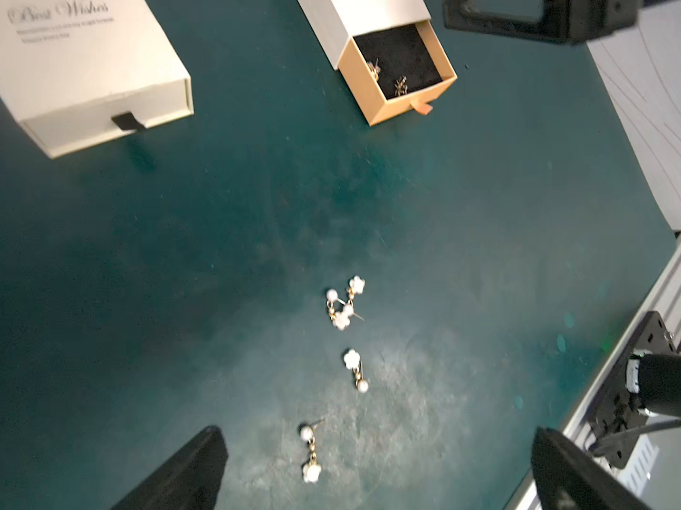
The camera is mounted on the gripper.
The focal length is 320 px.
which way to nudge the arm for the white box at x=79, y=61, left or right
Reply in plain English. Answer: To line up with the white box at x=79, y=61, the gripper must shift left.
How far forward must the end effector still travel before its fingertips come level with the earring at x=351, y=358? Reply in plain English. Answer: The remaining forward travel before the fingers are even with the earring at x=351, y=358 is 115 millimeters.
For alignment with the earring at x=351, y=358, what lateral step should the arm take? Reply in plain English. Answer: To line the gripper up with the earring at x=351, y=358, it needs to move 22 millimeters to the left.
